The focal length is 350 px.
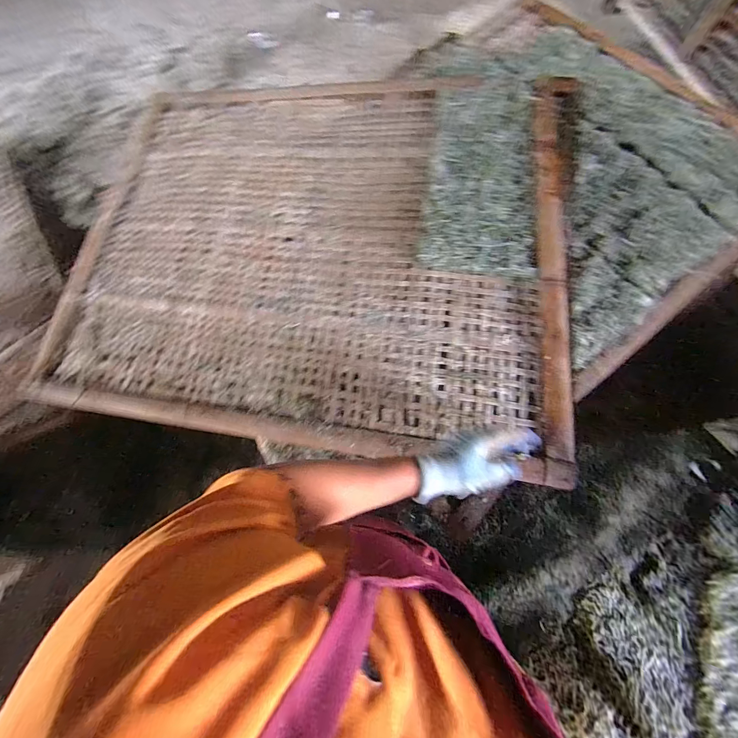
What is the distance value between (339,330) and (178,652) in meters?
0.53

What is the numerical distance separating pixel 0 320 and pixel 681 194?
202.9 cm

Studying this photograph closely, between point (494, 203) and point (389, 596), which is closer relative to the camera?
point (389, 596)

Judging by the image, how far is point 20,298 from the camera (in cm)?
124.9

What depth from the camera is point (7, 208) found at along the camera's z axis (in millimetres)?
1419

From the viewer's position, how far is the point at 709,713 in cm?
35.4

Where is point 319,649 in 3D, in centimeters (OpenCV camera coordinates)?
(-2.3, 13.1, 17.0)

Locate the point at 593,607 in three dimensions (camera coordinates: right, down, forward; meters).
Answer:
(0.267, 0.284, 0.437)

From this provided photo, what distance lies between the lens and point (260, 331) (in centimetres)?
65.4

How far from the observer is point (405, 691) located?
19.8 cm

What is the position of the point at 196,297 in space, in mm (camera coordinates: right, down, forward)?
(-340, -142, 685)

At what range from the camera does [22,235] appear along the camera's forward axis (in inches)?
53.80

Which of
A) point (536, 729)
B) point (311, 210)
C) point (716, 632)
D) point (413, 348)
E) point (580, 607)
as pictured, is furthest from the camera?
point (311, 210)

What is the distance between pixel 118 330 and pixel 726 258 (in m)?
1.18

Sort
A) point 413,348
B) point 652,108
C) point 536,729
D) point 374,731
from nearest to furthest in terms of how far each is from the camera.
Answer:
point 374,731 < point 536,729 < point 413,348 < point 652,108

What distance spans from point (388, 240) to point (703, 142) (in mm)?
711

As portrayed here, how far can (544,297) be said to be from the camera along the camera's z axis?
1.986ft

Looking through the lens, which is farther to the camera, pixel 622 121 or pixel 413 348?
pixel 622 121

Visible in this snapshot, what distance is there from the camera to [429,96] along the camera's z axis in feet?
2.47

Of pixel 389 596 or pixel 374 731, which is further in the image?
pixel 389 596

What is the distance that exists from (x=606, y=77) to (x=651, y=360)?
2.578 ft

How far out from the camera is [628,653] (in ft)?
1.41

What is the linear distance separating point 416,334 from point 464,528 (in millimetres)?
325
